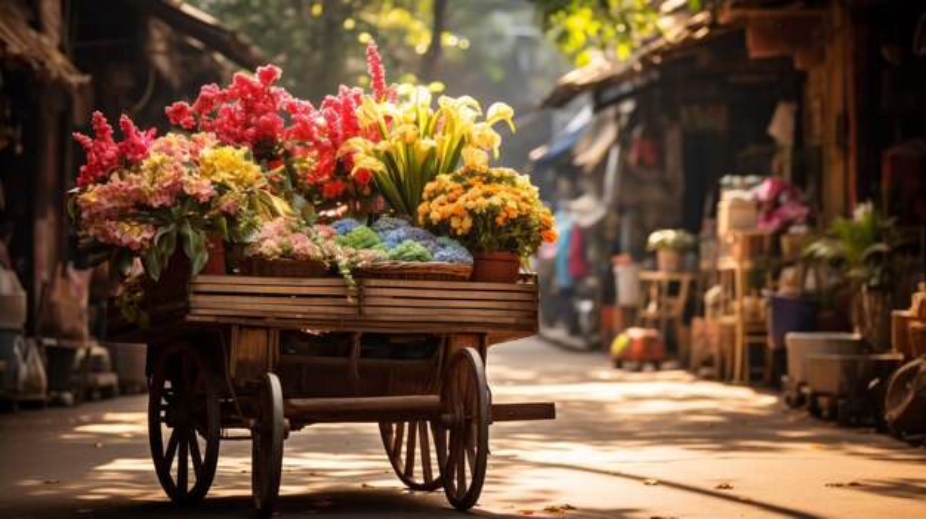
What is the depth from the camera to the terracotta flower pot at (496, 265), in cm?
1007.0
